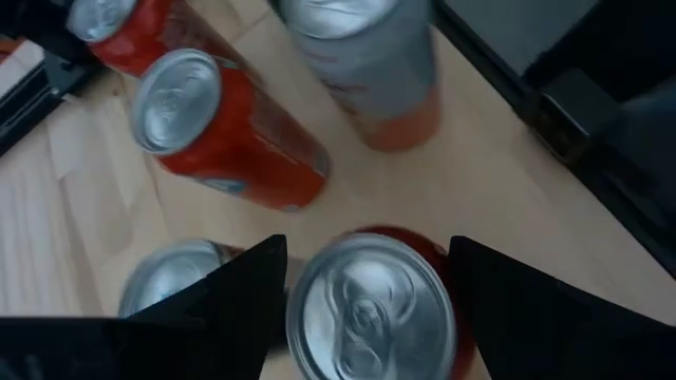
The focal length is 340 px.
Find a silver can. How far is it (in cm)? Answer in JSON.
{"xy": [372, 320], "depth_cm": 10.7}
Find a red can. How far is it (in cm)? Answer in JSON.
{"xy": [132, 30], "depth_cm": 19.3}
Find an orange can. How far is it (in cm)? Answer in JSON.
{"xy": [217, 131], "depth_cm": 15.5}
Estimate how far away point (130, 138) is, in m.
0.417
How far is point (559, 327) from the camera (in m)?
0.061
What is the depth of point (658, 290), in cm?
21.1
